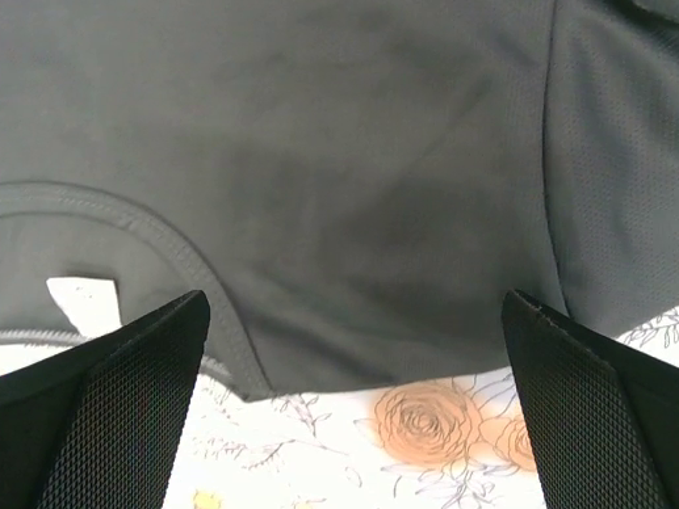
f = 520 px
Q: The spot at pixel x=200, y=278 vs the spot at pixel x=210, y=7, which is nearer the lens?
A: The spot at pixel x=210, y=7.
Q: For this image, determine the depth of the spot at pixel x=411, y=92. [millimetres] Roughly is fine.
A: Roughly 153 mm.
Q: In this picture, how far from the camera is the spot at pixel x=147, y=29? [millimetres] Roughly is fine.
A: Roughly 167 mm.
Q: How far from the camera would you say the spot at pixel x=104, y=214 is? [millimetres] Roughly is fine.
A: Roughly 199 mm.
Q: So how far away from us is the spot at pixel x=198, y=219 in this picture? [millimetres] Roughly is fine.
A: Roughly 189 mm.
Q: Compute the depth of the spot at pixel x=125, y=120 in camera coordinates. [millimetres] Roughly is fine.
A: Roughly 181 mm.
